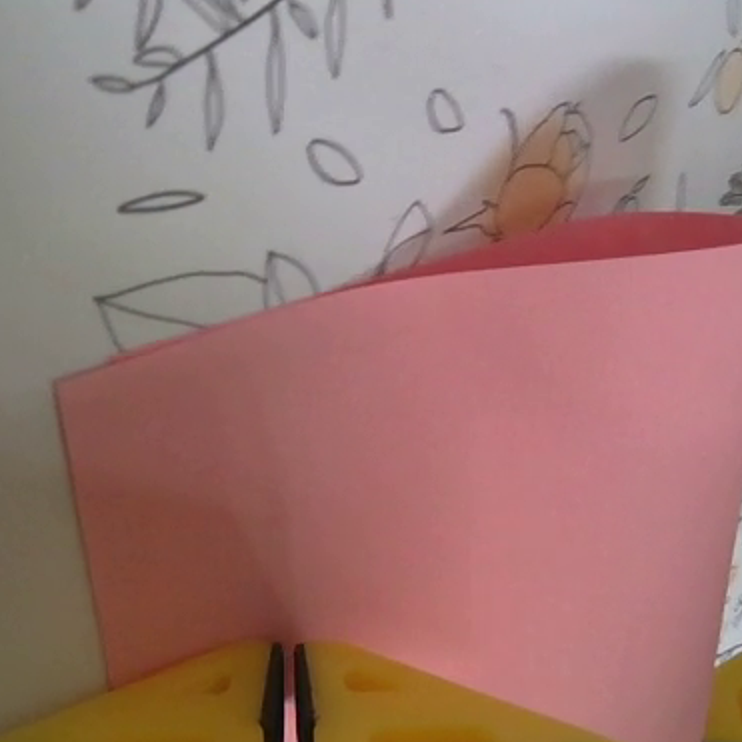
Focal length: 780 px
> Which one, up or down in the camera frame, makes the tool point straight at the pink paper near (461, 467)?
1: up 2: down
1: up
> left or right to line up w/ the pink paper?
1: left 2: right
2: right
> Distance from the jaw tips to the pink paper along the approach axis? I need it in centimetres.
1.1 centimeters.
